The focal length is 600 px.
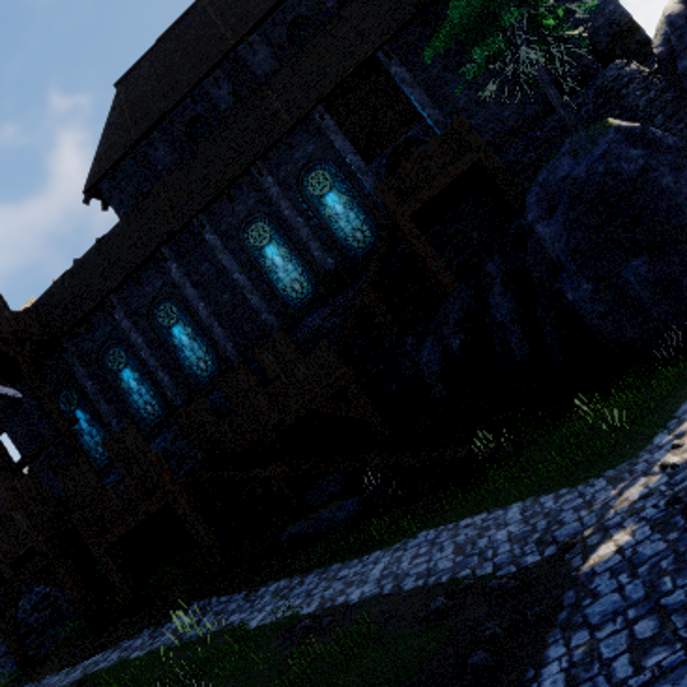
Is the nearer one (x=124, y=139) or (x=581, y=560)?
(x=581, y=560)

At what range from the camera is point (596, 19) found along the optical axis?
2378 cm

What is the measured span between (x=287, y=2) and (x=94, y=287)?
14531mm

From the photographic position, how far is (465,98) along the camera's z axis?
21.8m

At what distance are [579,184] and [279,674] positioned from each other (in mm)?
13754

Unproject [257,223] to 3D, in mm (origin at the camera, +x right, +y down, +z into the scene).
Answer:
(-3383, -4503, 23556)

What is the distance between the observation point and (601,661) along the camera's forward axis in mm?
5175

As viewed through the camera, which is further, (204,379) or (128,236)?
(128,236)

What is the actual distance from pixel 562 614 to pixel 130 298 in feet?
72.0

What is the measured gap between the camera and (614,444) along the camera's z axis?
457 inches

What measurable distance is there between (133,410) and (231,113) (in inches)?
533

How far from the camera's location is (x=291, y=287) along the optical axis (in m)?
23.2

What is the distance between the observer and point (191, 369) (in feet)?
78.8

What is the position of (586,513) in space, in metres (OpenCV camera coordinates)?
(3.66, 2.61, 8.96)

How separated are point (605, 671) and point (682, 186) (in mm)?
13687

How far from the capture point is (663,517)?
283 inches

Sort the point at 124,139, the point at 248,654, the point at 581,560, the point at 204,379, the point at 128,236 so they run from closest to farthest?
the point at 581,560
the point at 248,654
the point at 204,379
the point at 128,236
the point at 124,139

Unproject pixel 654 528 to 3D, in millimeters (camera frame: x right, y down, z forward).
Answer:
(3686, 2237, 7068)

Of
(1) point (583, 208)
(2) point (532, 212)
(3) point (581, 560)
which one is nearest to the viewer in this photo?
(3) point (581, 560)

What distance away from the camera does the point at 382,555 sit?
12236 millimetres

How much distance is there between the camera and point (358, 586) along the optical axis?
10822mm

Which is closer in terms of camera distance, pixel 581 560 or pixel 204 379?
pixel 581 560

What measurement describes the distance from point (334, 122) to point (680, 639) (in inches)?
814
